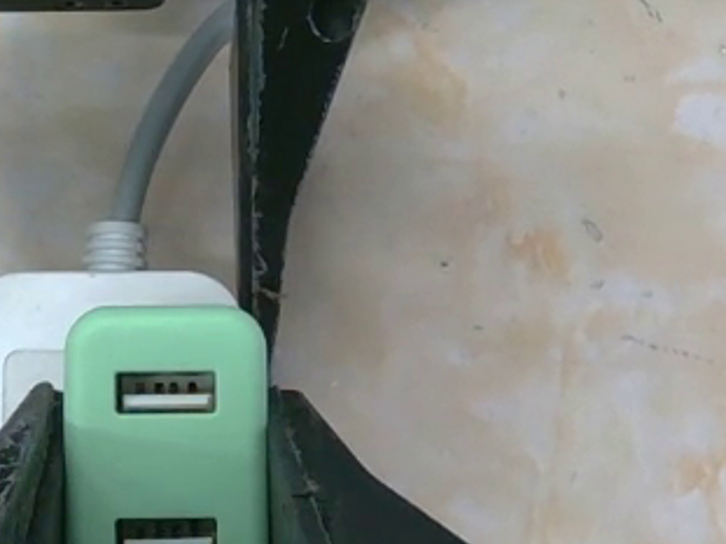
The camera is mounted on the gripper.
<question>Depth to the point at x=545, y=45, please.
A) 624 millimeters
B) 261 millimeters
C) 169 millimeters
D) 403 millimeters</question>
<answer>B)</answer>
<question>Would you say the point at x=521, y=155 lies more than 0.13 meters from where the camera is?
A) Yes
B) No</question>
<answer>A)</answer>
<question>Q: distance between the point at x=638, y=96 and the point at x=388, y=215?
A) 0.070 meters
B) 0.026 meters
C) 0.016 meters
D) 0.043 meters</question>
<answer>A)</answer>
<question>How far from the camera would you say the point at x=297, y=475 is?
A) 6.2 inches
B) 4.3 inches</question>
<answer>B)</answer>
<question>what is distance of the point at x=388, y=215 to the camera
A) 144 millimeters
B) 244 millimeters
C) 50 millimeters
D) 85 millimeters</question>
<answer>B)</answer>
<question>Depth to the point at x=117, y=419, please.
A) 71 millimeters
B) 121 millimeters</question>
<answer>B)</answer>
